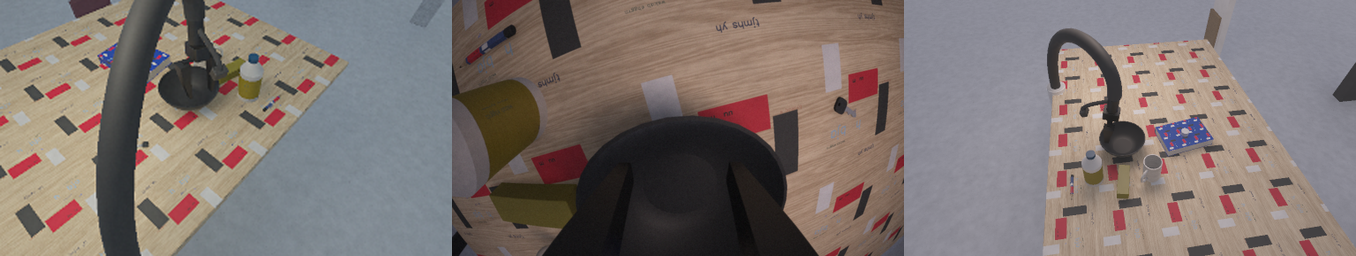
Prompt: Say whether the key at column 843, row 107 sits closer to the lens than the bottle at column 493, row 130 does. Write 1 for yes and 0 for no.
Response: 0

Prompt: Say whether the spot at column 664, row 89 sits closer to the lens than the bowl at column 683, row 183 does. Write 1 for yes and 0 for no.
Response: 1

Prompt: Estimate the distance that separates the bottle at column 493, row 130 and the block at column 535, row 203. In inches, please. Answer in a sentence.
Response: The Euclidean distance from the bottle at column 493, row 130 to the block at column 535, row 203 measures 4.3 inches.

Prompt: If I'm looking through this camera, how far away is the block at column 535, row 203, in inches? Answer in a sentence.
Response: Looking through the camera, the block at column 535, row 203 is about 6.8 inches away.

Prompt: Depth to the pencil at column 489, row 45, please. In inches, please. Answer in a sentence.
Response: The distance from the camera to the pencil at column 489, row 45 is 5.3 inches.

